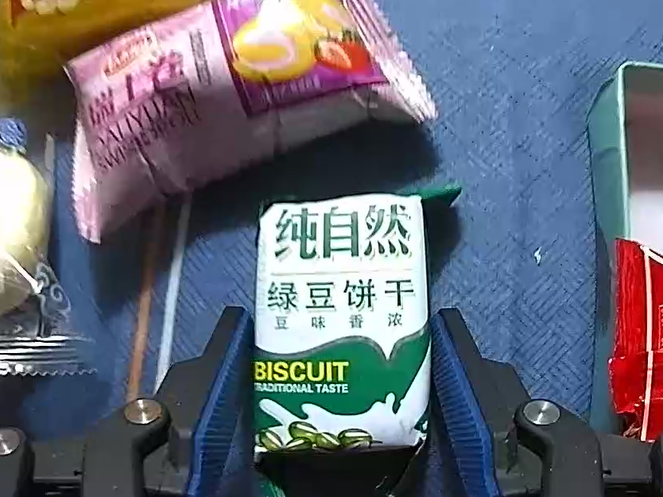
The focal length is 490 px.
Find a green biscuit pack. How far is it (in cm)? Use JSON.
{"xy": [339, 323], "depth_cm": 9.9}
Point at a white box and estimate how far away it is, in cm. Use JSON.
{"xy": [606, 139], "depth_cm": 11.6}
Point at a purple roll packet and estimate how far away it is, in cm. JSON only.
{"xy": [232, 84], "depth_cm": 12.1}
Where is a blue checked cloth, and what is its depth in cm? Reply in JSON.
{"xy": [525, 12], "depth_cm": 15.4}
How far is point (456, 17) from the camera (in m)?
0.157
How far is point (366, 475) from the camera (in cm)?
11.4
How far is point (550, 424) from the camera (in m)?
0.070
